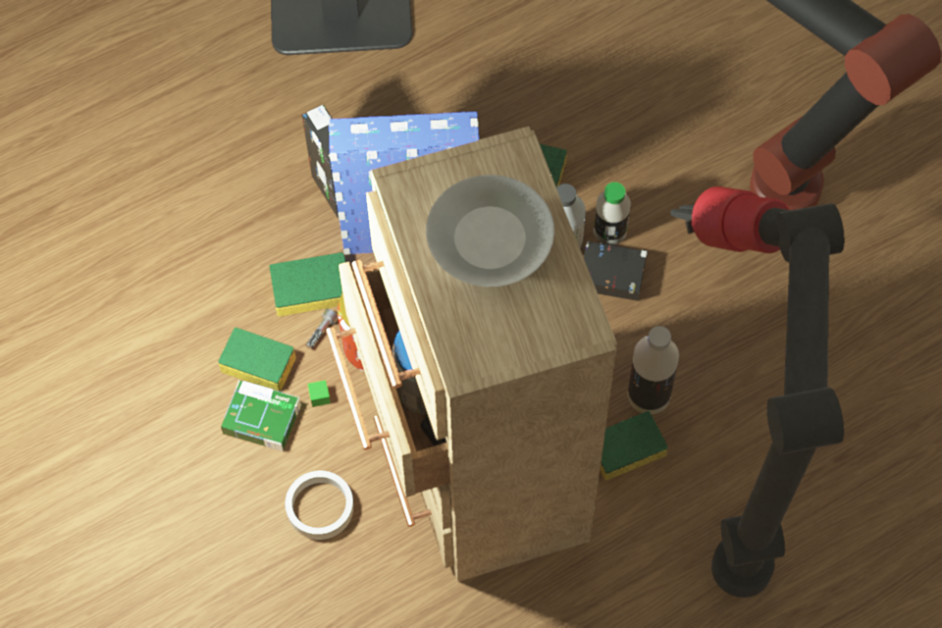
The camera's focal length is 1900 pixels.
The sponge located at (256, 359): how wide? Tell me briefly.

Maybe 0.07 m.

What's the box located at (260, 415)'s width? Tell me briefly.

Best guess: 0.09 m.

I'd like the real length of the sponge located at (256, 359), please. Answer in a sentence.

I'd say 0.10 m.

